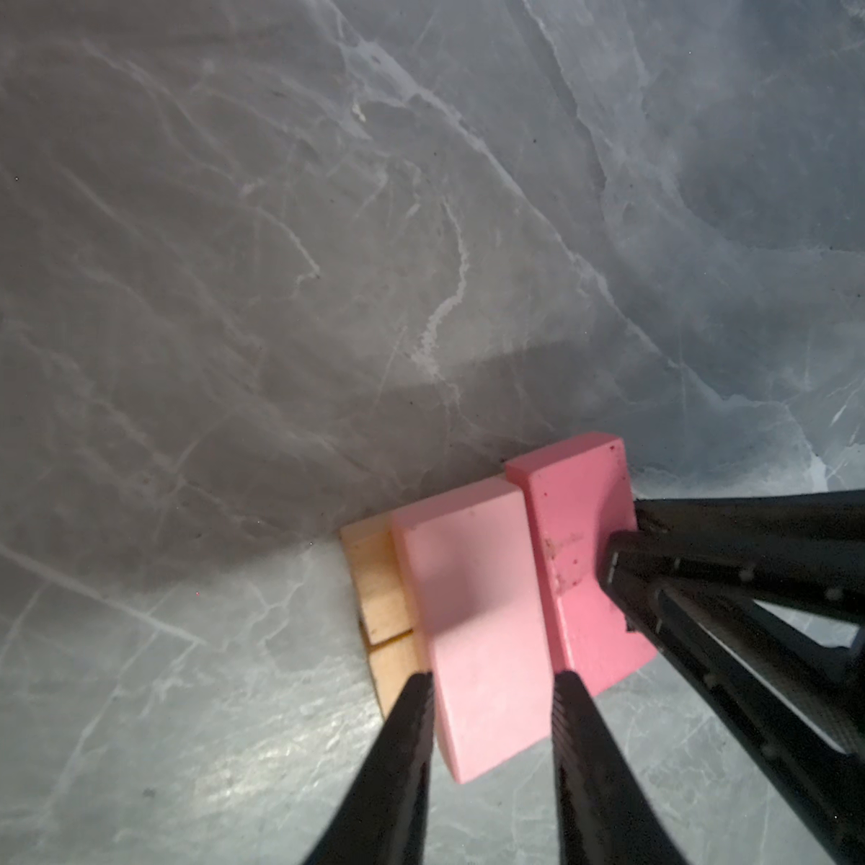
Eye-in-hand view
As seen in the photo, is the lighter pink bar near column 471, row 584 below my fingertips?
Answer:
no
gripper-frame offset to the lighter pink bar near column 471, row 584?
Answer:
4 mm to the left; 8 mm up; 21 mm forward
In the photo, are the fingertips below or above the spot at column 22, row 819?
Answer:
above
